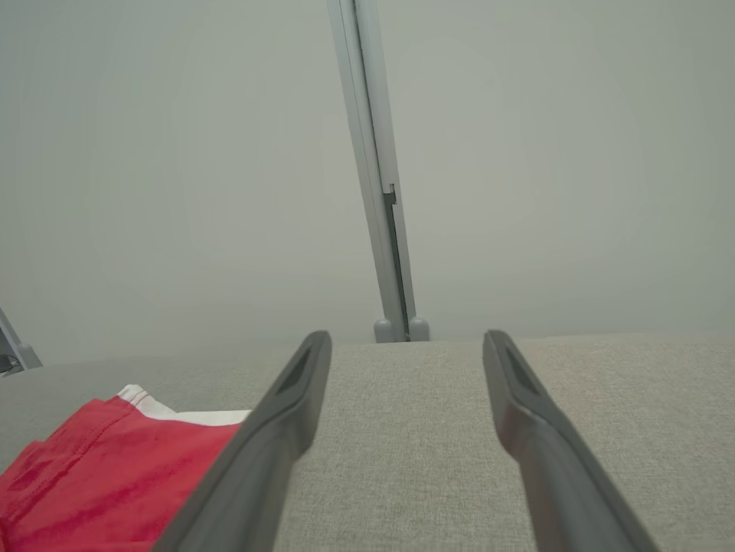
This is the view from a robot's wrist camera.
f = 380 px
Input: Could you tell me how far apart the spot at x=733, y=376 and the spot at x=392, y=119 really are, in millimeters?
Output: ~558 mm
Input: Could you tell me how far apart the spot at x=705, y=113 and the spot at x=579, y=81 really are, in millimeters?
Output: ~189 mm
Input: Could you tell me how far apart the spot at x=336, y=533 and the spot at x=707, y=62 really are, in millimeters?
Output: ~731 mm
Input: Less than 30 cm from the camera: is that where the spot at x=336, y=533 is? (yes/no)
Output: yes
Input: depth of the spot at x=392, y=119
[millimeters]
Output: Around 637 mm.
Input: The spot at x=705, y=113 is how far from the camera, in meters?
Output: It's 0.520 m away.
